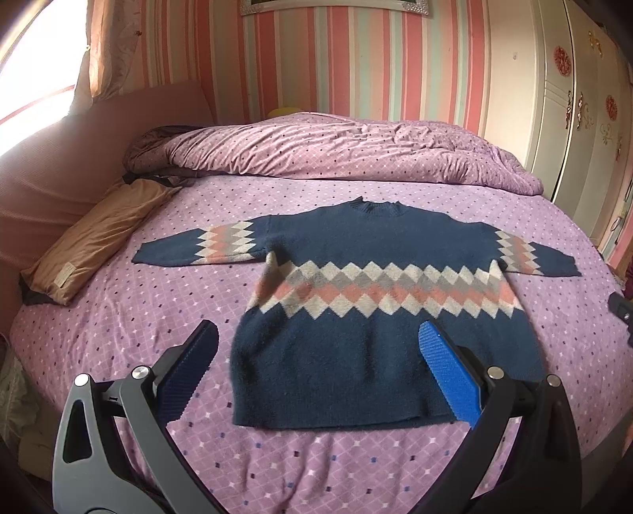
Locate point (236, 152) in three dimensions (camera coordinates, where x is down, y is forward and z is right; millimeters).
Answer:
(-402, 875, -314)

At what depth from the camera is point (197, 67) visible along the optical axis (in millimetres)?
1354

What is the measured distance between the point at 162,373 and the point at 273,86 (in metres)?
1.92

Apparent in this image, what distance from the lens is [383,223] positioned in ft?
2.05

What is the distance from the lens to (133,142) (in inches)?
35.99

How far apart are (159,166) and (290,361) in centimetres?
107.7

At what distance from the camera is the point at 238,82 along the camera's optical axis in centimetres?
146.3

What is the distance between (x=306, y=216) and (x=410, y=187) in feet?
1.42

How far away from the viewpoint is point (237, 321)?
0.40m

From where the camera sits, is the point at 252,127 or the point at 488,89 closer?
the point at 252,127

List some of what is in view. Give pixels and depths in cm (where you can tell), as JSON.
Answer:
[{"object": "bed", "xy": [119, 316], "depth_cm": 38.3}, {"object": "tan pillow", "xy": [95, 241]}, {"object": "rumpled duvet", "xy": [336, 150], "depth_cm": 86.3}]

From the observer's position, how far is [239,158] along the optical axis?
2.890 ft

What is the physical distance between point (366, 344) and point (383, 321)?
55 mm

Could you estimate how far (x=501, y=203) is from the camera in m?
0.75

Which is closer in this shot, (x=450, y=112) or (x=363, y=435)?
(x=363, y=435)

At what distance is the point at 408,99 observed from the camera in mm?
1434

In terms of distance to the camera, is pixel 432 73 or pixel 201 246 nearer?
pixel 201 246

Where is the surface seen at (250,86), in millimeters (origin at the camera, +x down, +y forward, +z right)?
(-1258, 1488, -495)
